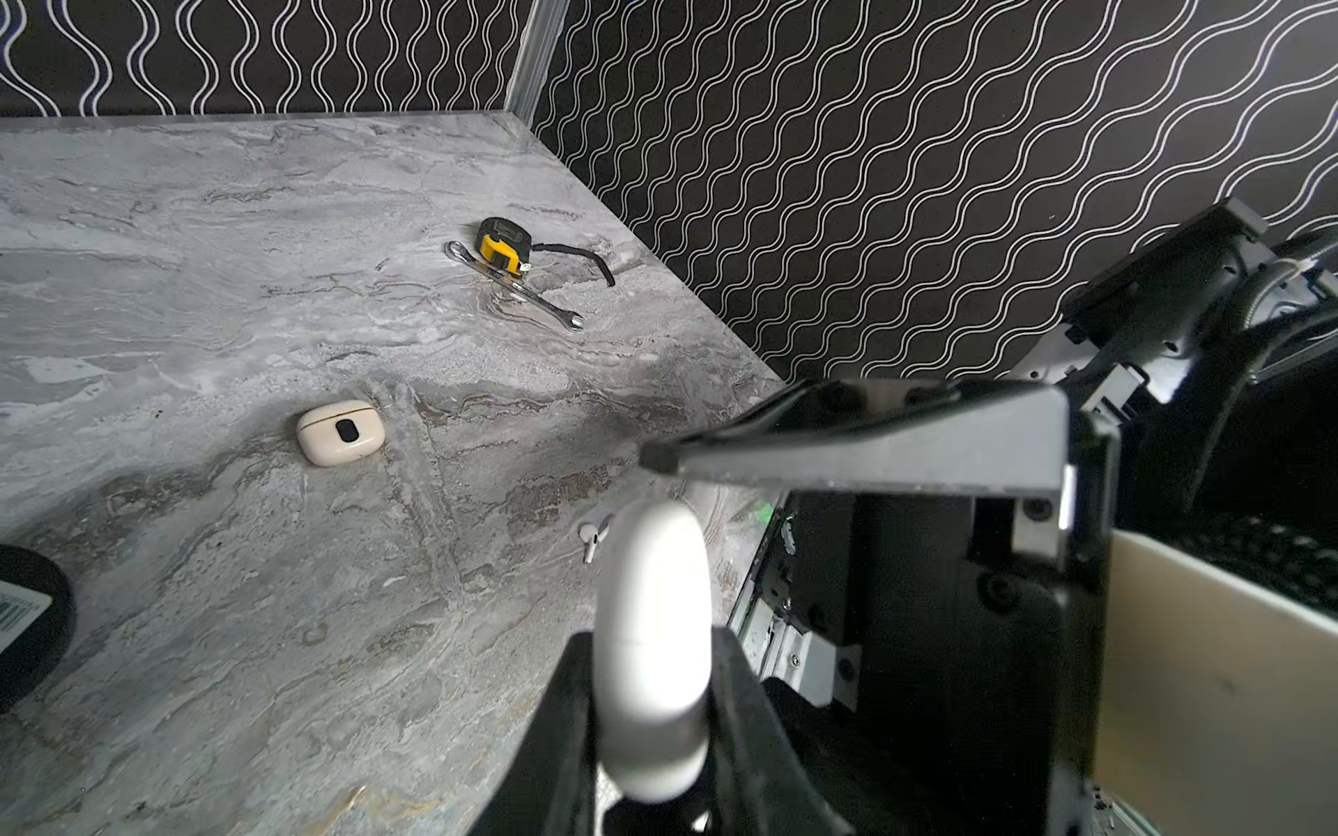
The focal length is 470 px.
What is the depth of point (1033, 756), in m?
0.09
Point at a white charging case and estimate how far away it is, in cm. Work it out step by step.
Pixel: (341, 430)
Endpoints: (332, 403), (349, 461)
Apparent span = √((349 - 332)² + (461 - 403)²) = 60 px
Physical span ≈ 4.5 cm
Distance = focal length · physical span / apparent span = 470 · 4.5 / 60 = 35.2 cm
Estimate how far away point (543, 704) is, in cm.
6.6
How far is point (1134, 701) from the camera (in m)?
0.09
